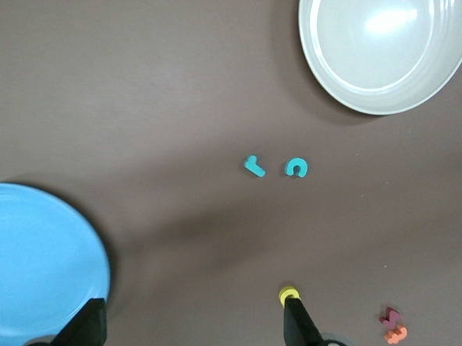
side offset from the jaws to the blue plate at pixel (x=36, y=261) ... 184 mm to the left.
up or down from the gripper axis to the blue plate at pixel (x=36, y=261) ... Down.
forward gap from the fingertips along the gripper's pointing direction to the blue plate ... 159 mm.
